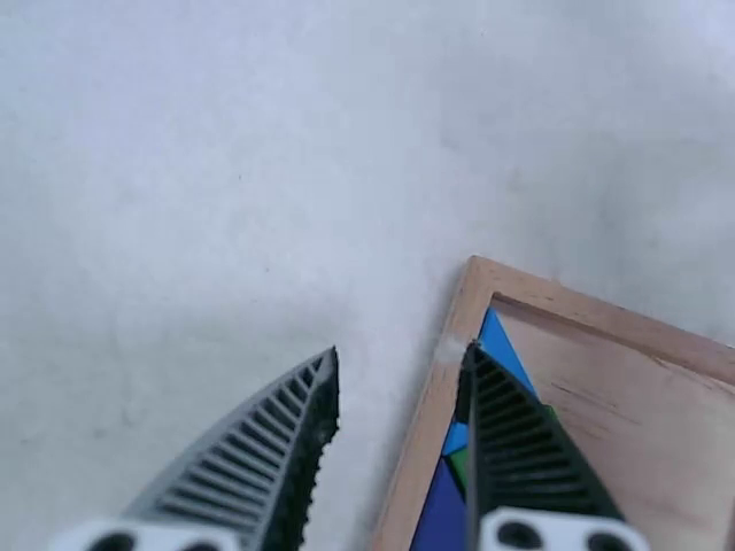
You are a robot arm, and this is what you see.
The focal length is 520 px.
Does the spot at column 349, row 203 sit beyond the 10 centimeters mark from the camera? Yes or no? Yes.
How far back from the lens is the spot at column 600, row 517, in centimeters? 8.5
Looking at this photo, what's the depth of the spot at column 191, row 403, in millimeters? 149
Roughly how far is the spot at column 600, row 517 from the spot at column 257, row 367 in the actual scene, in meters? 0.096
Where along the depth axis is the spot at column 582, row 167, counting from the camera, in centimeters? 16.6
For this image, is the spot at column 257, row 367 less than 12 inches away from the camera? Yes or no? Yes.
